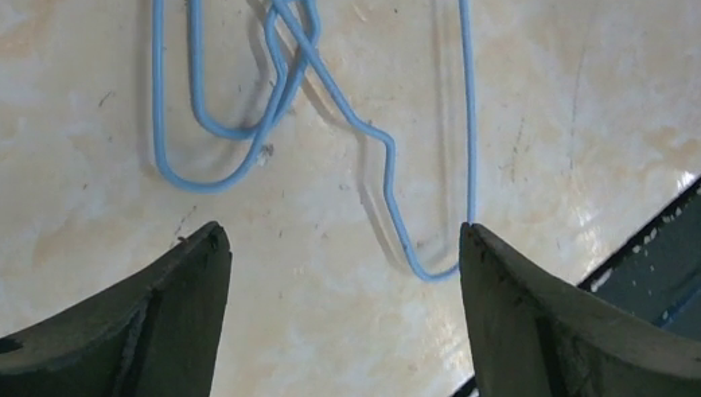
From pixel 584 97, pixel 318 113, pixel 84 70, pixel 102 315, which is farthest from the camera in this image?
pixel 584 97

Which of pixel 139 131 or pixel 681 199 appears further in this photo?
pixel 681 199

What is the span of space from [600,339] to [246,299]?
0.180 metres

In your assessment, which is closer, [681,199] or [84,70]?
[84,70]

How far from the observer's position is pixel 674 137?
1.122ft

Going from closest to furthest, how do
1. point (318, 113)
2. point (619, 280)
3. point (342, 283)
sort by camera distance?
point (318, 113) → point (342, 283) → point (619, 280)

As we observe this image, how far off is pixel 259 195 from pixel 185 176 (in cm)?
3.0

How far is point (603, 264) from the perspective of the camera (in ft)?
1.115

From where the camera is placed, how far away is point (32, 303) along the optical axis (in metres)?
0.202

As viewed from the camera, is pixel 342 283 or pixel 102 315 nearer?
pixel 102 315

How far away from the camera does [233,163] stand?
0.223m

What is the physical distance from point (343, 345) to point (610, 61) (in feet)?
0.657

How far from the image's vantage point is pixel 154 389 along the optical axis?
0.092 meters

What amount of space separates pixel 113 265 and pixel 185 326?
117mm

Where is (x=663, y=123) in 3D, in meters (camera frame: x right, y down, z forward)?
(0.181, -0.044, 0.334)

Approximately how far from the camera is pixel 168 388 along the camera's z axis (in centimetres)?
10.0

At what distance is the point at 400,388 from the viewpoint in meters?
0.289

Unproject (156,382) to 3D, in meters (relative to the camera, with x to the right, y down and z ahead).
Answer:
(-0.031, 0.029, 0.093)

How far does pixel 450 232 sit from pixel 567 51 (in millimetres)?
108

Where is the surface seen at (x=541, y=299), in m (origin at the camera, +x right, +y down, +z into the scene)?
(0.031, 0.016, 0.095)

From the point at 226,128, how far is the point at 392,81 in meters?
0.074

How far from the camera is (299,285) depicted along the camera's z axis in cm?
24.9

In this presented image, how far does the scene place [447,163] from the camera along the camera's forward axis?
0.885 ft
